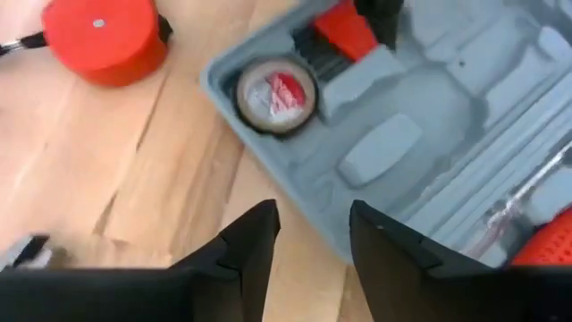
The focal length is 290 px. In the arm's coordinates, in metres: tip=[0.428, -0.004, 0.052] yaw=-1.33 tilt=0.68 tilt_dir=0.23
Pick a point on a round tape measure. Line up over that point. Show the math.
Round tape measure: at (274, 94)
Spot straight below the gripper: (306, 228)
Offset right in the image: about -0.017 m
Offset up in the image: about 0.068 m
Image right, in the arm's axes = (cos(yaw), sin(yaw)) = (cos(-1.33), sin(-1.33)) = (0.238, -0.971)
Image up, in the arm's axes = (-sin(yaw), cos(yaw)) = (0.971, 0.238)
Move = offset right * image right + offset up * image up = -0.017 * (0.238, -0.971) + 0.068 * (0.971, 0.238) = (0.062, 0.033) m
New position = tip + move = (0.428, -0.004) + (0.062, 0.033) = (0.490, 0.029) m
Length of the move = sqrt(0.062^2 + 0.033^2) = 0.070 m
Lined up already (within 0.02 m)? 0.070 >= 0.02, so no
